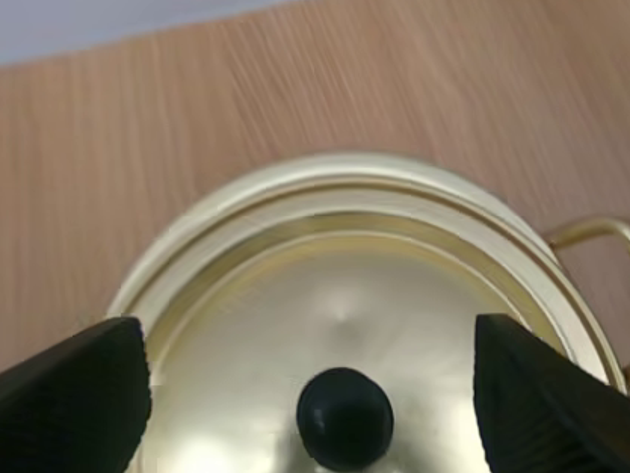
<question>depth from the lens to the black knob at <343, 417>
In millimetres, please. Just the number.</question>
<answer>153</answer>
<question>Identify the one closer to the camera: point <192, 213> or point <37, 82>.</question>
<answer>point <192, 213></answer>
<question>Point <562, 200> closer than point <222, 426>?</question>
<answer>Nope.</answer>
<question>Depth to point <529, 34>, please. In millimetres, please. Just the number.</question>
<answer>302</answer>
